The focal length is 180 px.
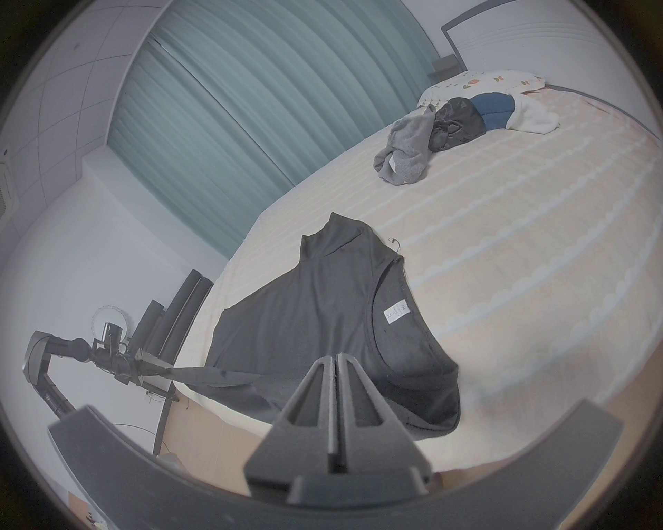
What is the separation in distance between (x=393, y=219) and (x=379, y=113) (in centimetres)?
136.6

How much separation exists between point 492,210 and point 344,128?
1431mm

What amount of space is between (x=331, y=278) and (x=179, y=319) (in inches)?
87.77

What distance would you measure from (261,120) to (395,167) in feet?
4.659

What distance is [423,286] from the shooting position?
22.1 centimetres

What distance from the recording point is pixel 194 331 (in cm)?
70.2

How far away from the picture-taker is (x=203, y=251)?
2130 millimetres

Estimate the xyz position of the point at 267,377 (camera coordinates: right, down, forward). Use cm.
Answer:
(-10.8, 19.0, 26.3)

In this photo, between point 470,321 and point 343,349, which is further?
point 343,349

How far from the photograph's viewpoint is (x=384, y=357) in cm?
18.8

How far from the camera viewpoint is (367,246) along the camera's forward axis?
0.330 metres

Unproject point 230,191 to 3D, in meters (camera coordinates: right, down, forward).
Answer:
(-1.063, -0.769, 1.651)

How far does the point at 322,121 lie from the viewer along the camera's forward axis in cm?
118.6

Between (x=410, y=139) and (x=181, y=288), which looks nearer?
(x=410, y=139)

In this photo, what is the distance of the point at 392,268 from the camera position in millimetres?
265

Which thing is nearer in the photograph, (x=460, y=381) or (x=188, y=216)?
(x=460, y=381)

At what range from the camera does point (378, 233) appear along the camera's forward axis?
345 millimetres

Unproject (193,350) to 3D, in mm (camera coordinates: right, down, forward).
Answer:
(-554, 343, 566)

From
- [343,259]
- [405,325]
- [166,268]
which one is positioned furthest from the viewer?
[166,268]

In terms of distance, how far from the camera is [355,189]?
558mm

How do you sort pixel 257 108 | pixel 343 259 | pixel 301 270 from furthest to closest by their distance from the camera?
pixel 257 108, pixel 301 270, pixel 343 259

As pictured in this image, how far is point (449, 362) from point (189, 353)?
0.879 m

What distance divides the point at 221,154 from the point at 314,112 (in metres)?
0.944
